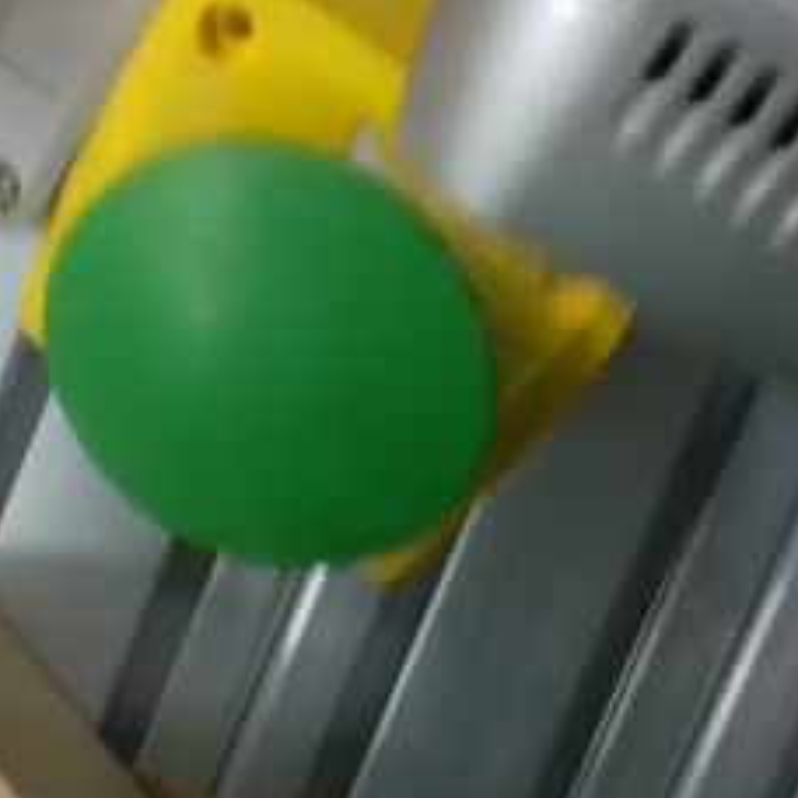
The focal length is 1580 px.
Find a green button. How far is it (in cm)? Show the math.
Pixel: (267, 351)
Endpoints: (198, 148), (335, 560)
Span in the image = √((335 − 198)² + (560 − 148)²) = 434 px
True span ≈ 5.8 cm
Depth = focal length × true span / span in the image = 1580 × 5.8 / 434 = 21.1 cm
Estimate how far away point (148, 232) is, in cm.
20.1
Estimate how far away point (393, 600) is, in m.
0.30
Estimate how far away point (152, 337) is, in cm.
20.5
